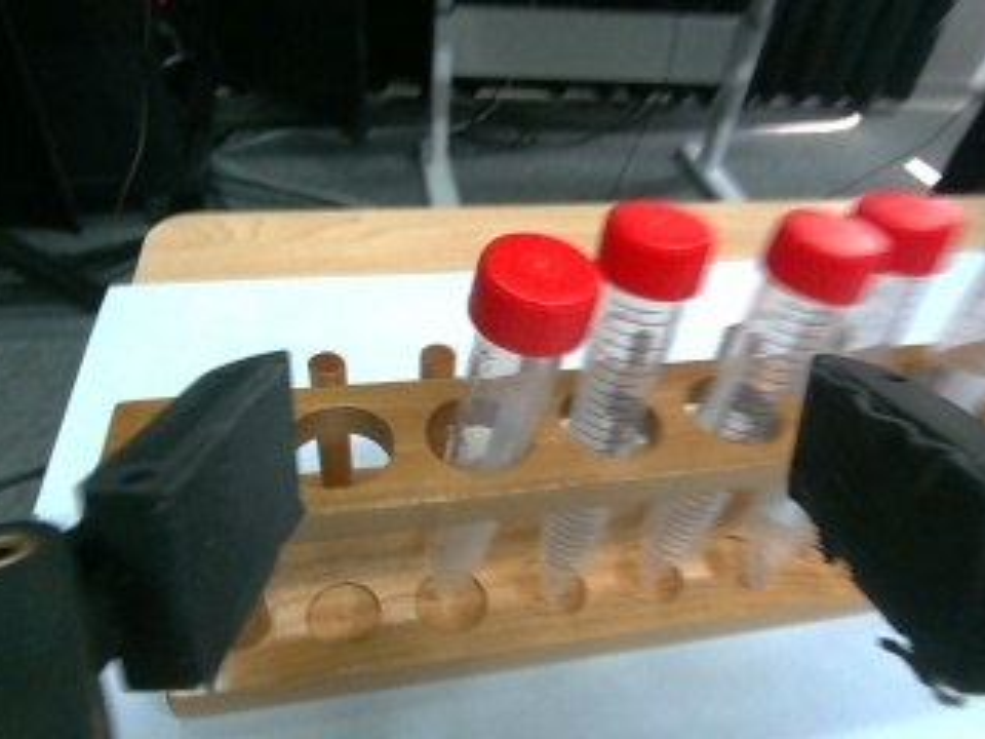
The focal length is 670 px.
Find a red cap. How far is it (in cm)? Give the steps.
Location: (534, 290)
Edges: (474, 275), (588, 313)
Span in pixels = sqrt((588 - 474)^2 + (313 - 275)^2) = 120 px
Physical span ≈ 1.9 cm
Depth = focal length * physical span / span in pixels = 670 * 1.9 / 120 = 10.6 cm
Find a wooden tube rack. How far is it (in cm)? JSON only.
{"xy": [349, 629], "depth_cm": 18.3}
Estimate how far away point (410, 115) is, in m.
1.967
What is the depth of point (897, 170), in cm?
196.5
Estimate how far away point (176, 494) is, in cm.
6.3
